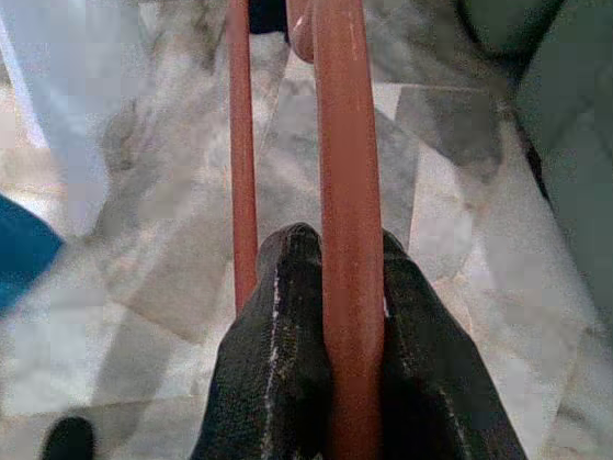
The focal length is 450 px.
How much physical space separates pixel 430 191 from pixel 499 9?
0.406 meters

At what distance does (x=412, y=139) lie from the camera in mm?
913

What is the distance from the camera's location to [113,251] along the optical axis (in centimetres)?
75.1

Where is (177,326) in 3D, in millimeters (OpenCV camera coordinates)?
(-209, 156, 713)

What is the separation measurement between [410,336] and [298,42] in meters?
0.066

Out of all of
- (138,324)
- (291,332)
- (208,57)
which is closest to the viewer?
(291,332)

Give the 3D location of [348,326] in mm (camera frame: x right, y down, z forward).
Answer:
(6, 13, 62)

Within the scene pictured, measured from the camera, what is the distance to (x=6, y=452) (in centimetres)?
61.6

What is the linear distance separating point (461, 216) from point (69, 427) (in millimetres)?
748

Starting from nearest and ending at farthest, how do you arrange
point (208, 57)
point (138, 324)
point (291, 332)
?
point (291, 332) < point (138, 324) < point (208, 57)

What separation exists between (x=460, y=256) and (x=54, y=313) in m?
0.704

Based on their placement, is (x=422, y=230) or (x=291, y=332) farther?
(x=422, y=230)

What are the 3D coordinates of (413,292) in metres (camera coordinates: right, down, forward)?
(0.017, 0.010, 0.070)

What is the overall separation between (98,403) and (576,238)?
2.766 feet

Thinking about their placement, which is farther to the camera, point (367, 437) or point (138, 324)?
point (138, 324)

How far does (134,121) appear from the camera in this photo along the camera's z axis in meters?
0.861

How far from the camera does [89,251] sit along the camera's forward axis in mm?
745

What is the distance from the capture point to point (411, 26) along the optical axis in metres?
1.046

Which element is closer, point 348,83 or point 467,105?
point 348,83

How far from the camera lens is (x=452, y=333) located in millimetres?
66

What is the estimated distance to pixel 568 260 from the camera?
0.860 meters

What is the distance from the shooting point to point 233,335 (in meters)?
0.064

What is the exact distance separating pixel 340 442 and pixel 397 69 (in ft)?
3.334
